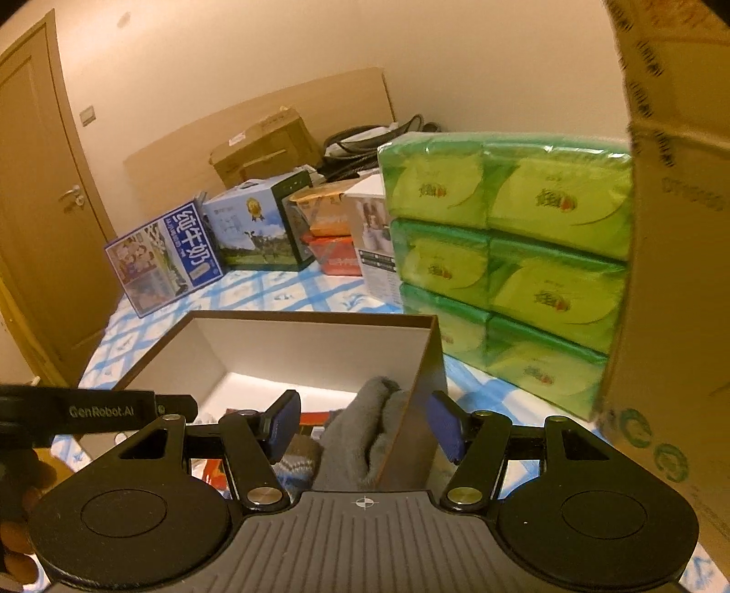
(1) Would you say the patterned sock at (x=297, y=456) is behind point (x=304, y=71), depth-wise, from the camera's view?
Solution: no
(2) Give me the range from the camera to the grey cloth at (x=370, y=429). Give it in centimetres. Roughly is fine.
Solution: In this image, the depth of the grey cloth at (x=370, y=429) is roughly 27 cm.
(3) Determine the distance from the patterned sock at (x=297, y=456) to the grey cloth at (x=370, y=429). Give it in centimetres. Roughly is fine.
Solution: The real-world distance between the patterned sock at (x=297, y=456) and the grey cloth at (x=370, y=429) is approximately 8 cm.
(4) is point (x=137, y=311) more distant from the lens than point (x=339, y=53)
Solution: no
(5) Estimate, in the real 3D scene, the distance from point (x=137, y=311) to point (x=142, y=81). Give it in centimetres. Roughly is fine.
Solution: The Euclidean distance from point (x=137, y=311) to point (x=142, y=81) measures 123 cm.
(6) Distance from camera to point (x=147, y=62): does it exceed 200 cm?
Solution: no
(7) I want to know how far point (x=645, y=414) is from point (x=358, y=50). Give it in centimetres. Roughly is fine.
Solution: A straight line from point (x=645, y=414) to point (x=358, y=50) would be 184 cm long.
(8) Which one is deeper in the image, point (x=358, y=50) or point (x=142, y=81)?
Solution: Seen from the camera, of point (x=142, y=81) and point (x=358, y=50) the further one is point (x=358, y=50).
